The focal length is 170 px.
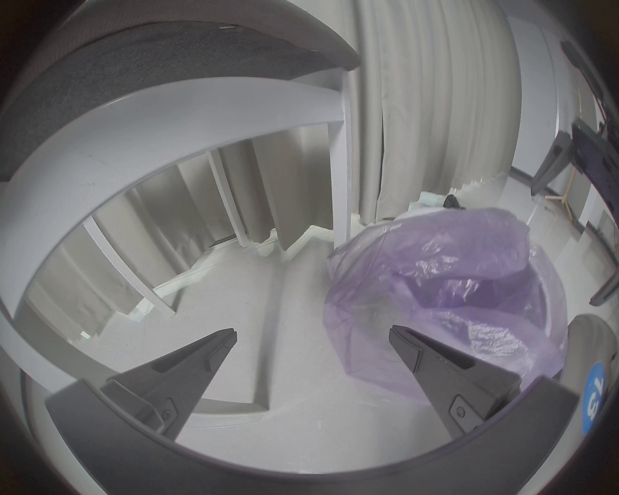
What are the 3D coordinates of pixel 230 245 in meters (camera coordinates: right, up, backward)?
(-0.296, 0.013, -0.604)

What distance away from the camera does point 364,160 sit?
1.426ft

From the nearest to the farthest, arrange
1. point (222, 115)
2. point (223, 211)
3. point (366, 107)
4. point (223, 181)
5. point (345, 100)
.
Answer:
1. point (222, 115)
2. point (345, 100)
3. point (366, 107)
4. point (223, 181)
5. point (223, 211)

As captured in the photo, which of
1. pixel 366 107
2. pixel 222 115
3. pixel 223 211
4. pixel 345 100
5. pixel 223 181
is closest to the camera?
pixel 222 115

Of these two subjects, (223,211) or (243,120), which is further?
(223,211)

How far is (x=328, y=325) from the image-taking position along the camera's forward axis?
34.4cm

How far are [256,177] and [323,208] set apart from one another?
0.224 metres

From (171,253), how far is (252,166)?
1.179 ft

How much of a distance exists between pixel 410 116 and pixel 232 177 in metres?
0.530

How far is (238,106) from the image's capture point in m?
0.069

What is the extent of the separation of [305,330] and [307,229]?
34.8 cm

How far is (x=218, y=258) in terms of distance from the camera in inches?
21.95

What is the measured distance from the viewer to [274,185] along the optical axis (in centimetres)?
39.0

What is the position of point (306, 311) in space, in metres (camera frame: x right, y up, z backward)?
(-0.004, -0.148, -0.376)

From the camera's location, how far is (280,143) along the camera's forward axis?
35.8 cm

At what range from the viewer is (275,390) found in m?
0.252

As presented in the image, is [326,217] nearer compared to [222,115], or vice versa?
[222,115]

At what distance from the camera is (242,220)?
20.55 inches

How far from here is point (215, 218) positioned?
52.7cm

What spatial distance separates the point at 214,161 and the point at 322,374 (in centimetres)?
55.6

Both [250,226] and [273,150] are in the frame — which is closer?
[273,150]

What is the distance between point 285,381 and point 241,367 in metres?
0.097

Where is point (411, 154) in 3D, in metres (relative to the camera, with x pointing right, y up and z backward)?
(0.308, 0.283, -0.413)
